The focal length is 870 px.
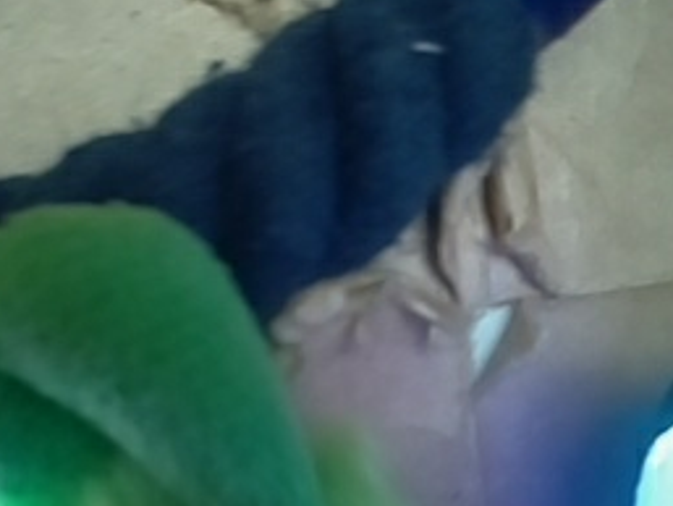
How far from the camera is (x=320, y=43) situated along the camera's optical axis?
0.213ft

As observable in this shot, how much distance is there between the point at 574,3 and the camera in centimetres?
6.5

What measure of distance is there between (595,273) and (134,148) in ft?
0.132

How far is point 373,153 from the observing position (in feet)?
0.203

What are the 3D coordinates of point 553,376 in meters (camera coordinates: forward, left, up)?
(0.076, -0.018, -0.010)

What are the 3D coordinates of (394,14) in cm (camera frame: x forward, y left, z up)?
(6.2, -0.4, 1.7)

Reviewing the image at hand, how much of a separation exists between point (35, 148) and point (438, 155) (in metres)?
0.034

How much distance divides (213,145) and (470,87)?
0.064 feet

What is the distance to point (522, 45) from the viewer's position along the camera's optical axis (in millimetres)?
64

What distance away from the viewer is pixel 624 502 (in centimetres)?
7.7

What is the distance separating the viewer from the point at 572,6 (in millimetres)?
65

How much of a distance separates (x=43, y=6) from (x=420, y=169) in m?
0.036

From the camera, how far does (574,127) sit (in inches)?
2.98

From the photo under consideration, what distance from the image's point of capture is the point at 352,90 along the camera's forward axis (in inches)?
2.44

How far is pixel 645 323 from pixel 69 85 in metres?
0.054

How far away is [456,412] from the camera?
0.075 metres

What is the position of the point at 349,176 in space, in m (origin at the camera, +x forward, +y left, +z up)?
(0.063, -0.001, 0.005)
